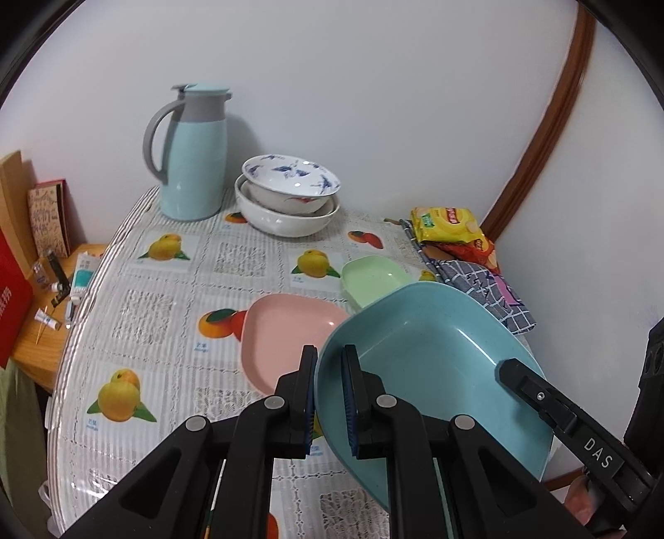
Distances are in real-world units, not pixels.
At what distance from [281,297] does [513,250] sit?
75.0 cm

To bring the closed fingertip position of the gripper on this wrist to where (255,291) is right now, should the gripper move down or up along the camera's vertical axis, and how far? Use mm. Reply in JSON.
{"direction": "up", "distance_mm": 31}

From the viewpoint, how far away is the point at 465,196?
64.8 centimetres

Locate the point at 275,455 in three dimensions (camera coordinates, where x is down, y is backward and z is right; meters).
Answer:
(0.053, -0.067, -0.016)

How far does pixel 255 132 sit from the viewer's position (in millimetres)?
432

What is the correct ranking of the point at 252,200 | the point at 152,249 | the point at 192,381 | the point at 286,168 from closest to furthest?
the point at 192,381
the point at 152,249
the point at 252,200
the point at 286,168

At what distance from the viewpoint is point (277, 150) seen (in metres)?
0.472

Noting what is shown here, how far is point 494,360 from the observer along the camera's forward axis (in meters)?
0.148

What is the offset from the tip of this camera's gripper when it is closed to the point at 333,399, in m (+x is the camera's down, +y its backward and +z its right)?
(0.018, 0.016, 0.003)

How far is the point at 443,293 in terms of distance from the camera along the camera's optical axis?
16.1 cm

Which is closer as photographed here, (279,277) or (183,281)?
(183,281)

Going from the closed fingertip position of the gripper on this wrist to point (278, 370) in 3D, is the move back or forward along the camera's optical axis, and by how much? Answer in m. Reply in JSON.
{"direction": "forward", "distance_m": 0.147}

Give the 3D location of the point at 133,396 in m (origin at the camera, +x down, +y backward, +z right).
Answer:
(0.114, -0.194, -0.206)

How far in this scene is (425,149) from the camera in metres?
0.523

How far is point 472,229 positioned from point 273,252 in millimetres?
462

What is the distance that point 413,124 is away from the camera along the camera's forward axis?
0.472 meters

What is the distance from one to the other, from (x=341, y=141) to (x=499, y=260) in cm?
63.5

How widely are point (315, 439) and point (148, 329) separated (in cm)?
23.2

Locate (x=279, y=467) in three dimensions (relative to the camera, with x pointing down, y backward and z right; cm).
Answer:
(17.7, -20.6, -4.7)

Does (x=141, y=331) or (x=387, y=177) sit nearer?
(x=141, y=331)

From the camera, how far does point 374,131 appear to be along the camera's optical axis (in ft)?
1.565

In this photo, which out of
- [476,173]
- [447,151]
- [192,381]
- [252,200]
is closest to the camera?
[192,381]

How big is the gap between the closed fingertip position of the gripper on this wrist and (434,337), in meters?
0.079

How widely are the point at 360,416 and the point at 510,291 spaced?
65.2 centimetres

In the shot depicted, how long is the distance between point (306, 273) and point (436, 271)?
11.58 inches

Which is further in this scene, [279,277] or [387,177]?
[387,177]

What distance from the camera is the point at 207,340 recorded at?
10.79 inches
